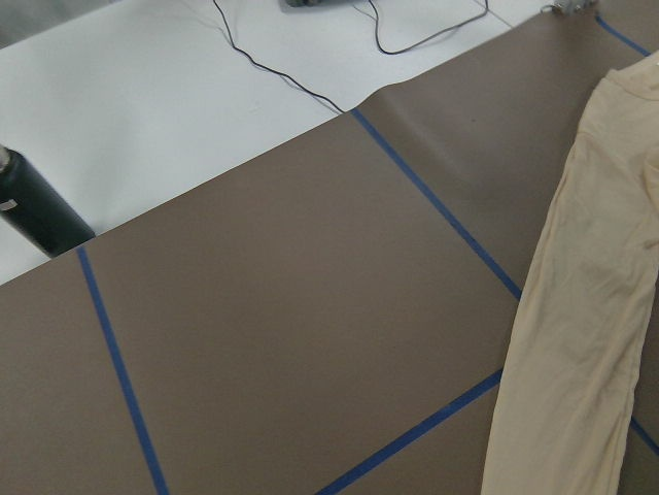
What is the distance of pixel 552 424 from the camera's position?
0.444m

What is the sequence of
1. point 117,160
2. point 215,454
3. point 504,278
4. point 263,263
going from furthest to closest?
point 117,160
point 263,263
point 504,278
point 215,454

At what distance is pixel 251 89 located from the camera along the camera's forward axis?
2.854 feet

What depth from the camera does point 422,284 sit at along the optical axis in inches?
20.85

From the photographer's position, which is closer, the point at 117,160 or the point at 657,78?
the point at 657,78

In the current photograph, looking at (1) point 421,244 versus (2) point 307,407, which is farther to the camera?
(1) point 421,244

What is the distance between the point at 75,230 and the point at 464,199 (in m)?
0.524

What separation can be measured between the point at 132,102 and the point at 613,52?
0.794 metres

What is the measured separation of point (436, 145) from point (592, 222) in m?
0.208

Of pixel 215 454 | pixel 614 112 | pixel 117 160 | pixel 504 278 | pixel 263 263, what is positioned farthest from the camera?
pixel 117 160

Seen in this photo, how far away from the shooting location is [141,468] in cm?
45.9

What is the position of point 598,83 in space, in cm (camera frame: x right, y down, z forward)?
(36.8, -22.9, 65.3)

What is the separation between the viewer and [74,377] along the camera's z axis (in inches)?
20.12

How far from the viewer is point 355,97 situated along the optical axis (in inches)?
32.91

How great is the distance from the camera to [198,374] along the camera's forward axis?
0.501 meters

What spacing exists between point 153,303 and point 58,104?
22.51 inches

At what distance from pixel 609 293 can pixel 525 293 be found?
0.281 ft

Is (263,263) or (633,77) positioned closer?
(263,263)

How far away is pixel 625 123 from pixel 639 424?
15.01 inches

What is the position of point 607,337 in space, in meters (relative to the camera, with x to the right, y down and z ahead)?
(0.278, 0.088, 0.480)

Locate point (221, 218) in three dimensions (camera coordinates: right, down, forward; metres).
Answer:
(-0.135, -0.040, 0.600)

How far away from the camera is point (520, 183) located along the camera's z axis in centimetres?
58.5

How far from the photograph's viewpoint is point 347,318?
0.518m
